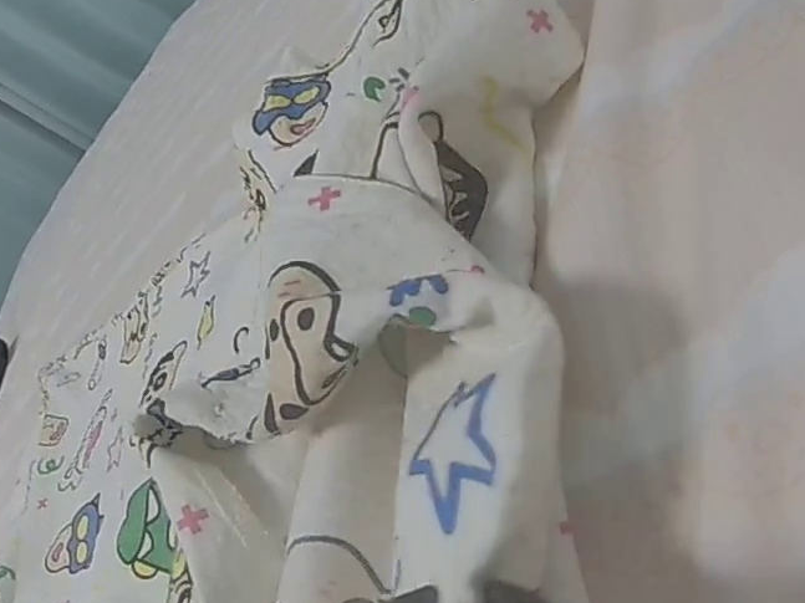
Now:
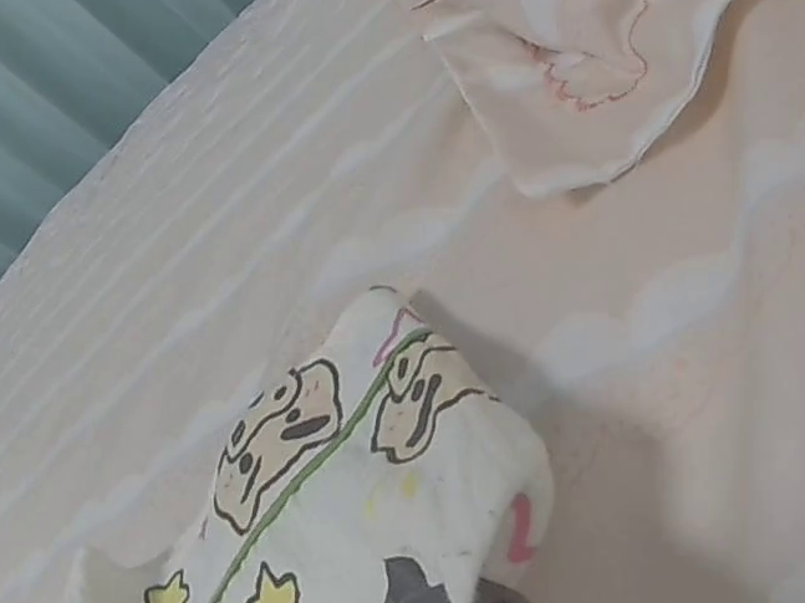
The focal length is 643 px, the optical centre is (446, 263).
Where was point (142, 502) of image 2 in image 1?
[317, 51]
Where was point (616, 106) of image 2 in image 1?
out of view
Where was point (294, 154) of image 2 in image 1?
out of view
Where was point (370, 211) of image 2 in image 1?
out of view
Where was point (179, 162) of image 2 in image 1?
out of view
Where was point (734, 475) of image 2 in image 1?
out of view
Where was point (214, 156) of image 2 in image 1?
out of view
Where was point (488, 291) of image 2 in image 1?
out of view
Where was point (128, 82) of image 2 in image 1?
out of view
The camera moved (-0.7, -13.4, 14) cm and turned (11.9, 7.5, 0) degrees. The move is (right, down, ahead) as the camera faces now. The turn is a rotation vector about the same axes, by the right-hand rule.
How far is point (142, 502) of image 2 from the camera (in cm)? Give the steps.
Match in image 1: (317, 51)
Lens distortion: too large to triangulate
Estimated depth ≈ 21.5 cm
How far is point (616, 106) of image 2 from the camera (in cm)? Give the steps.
Match in image 1: out of view, so can't triangulate
Estimated depth ≈ 17.0 cm
